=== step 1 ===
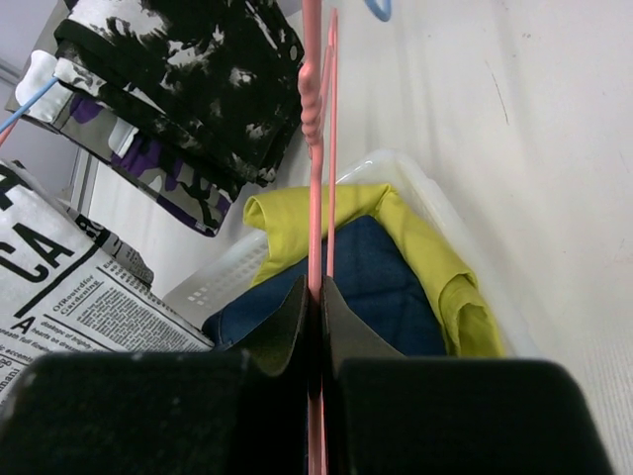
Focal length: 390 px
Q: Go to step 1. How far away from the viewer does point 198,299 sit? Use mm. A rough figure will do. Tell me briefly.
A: 436mm from the camera.
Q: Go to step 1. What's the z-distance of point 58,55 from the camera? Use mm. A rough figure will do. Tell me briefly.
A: 315mm from the camera.
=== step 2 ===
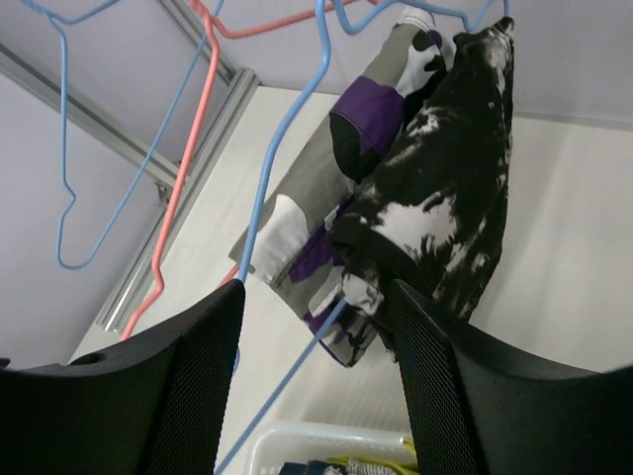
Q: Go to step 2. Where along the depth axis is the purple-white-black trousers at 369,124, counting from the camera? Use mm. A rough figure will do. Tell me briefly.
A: Somewhere near 306mm.
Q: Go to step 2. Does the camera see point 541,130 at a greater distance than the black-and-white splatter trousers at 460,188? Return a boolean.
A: True
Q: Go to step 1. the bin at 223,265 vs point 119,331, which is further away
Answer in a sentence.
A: The bin at 223,265 is deeper.
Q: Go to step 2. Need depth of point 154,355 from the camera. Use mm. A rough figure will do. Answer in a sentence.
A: I'd estimate 76mm.
